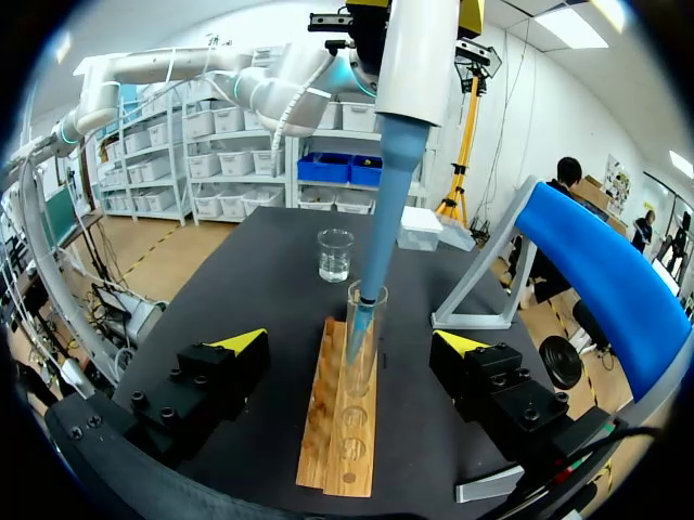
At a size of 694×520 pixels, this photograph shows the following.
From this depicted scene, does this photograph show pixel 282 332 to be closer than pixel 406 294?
Yes

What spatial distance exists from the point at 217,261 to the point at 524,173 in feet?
9.793

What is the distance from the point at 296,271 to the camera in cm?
45.0

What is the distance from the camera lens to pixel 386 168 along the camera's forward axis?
0.251 feet

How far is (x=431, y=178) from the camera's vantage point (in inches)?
71.67

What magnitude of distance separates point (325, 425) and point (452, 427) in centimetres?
15.7

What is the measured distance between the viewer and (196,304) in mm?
337

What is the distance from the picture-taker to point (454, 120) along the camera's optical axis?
1822mm

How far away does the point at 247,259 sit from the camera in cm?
46.7

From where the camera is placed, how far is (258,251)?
1.630 feet

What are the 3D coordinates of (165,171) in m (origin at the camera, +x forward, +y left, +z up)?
(2.038, 2.349, 1.025)

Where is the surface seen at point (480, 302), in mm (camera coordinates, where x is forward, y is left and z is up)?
(406, -264, -102)

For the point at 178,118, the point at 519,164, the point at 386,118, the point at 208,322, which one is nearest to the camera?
the point at 386,118

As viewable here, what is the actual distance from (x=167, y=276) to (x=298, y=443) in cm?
186.6

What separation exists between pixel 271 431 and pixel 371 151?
2345mm

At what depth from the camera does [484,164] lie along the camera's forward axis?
6.704ft

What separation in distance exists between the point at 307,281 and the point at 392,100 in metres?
0.395

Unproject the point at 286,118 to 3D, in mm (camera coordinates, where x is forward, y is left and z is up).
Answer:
(241, 80, 166)

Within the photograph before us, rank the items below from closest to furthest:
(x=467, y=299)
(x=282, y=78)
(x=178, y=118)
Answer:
(x=282, y=78) < (x=467, y=299) < (x=178, y=118)

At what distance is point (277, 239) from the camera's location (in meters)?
0.545

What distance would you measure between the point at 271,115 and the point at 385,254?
29.9 centimetres

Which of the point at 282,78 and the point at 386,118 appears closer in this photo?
the point at 386,118

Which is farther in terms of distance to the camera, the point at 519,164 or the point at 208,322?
the point at 519,164
